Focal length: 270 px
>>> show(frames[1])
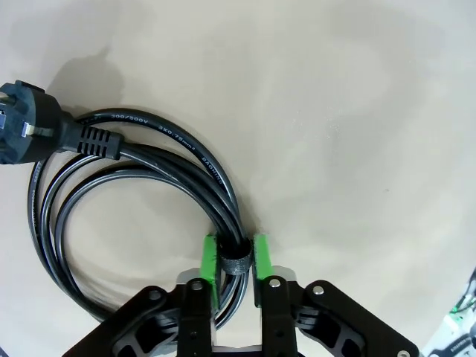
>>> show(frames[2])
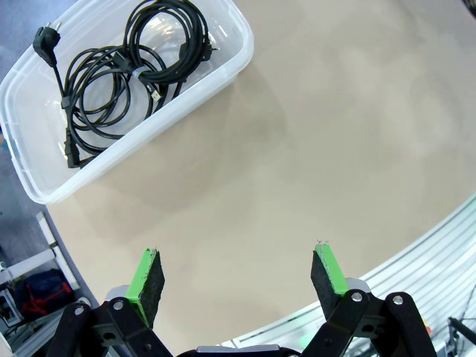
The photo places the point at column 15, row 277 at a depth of 0.93 m.
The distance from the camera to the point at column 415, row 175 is 0.36 m.
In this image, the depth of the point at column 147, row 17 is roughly 0.29 m.
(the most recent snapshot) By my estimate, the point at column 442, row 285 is 0.52 m from the camera.
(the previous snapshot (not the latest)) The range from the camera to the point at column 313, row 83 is 0.13 m.
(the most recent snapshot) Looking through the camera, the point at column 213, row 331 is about 0.39 m away.
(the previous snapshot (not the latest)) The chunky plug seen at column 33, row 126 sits 0.08 m from the camera.
